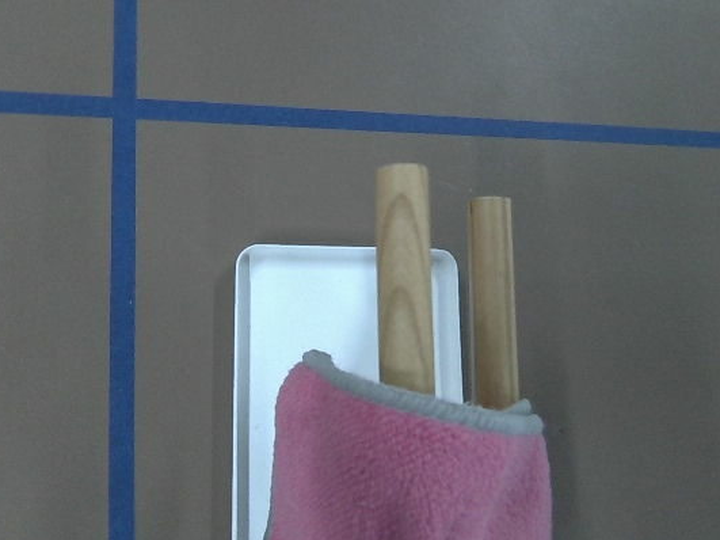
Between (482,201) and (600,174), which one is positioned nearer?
(482,201)

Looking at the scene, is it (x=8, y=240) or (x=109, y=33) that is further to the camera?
(x=109, y=33)

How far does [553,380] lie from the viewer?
32.1cm

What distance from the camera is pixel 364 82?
1.048 feet

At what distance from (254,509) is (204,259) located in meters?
0.112

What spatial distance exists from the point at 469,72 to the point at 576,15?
81 mm

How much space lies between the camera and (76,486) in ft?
0.858

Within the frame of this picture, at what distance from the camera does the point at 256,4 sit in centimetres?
31.1

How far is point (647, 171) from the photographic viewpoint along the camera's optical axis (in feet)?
1.164

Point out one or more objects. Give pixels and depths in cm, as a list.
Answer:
- cloth [402, 491]: 14.0 cm

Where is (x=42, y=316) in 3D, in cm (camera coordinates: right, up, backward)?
(-13.3, -2.0, -26.8)

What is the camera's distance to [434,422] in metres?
0.142

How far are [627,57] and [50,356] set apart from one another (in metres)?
0.340

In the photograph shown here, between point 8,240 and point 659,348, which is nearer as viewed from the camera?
point 8,240

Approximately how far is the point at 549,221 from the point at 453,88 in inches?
3.43

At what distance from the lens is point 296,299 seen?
0.293 meters

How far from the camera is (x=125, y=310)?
27.6 centimetres

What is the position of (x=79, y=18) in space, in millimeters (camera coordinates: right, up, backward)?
(-128, 115, -289)
